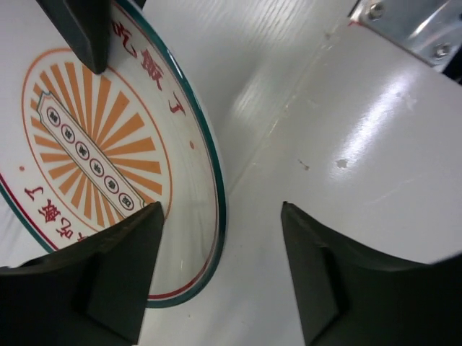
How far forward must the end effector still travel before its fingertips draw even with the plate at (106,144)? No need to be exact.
Approximately 3 centimetres.
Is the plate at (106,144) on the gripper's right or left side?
Going by the photo, left.
